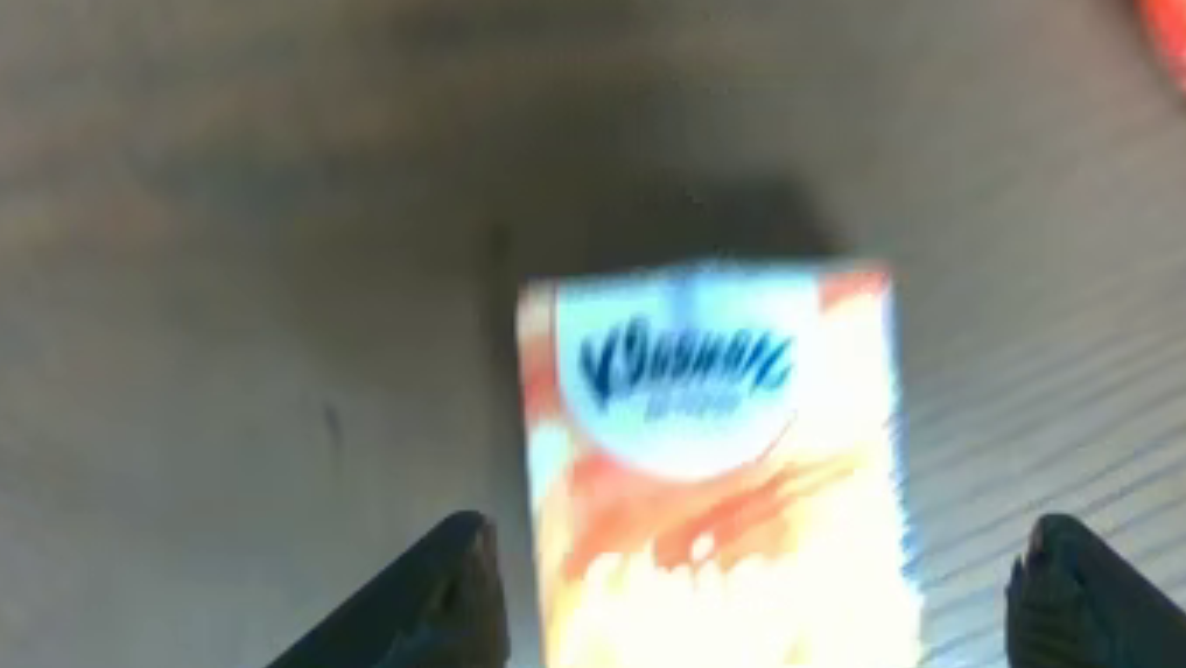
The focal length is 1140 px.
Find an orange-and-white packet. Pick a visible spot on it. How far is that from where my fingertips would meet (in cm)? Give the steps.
Where the fingertips would meet: at (738, 578), depth ≈ 9.5 cm
Orange-and-white packet: at (729, 596), depth ≈ 14.6 cm
Ahead = object depth − fingertip depth = 14.6 − 9.5 = 5.1 cm
Right of the fingertips ≈ -0.2 cm
Down from the fingertips ≈ 2.0 cm
Total distance = √(ahead² + right² + down²) = √(5.1² + (-0.2)² + 2.0²) = 5.5 cm
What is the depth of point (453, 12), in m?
0.19
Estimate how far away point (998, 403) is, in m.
0.19
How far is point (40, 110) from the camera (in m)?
0.18
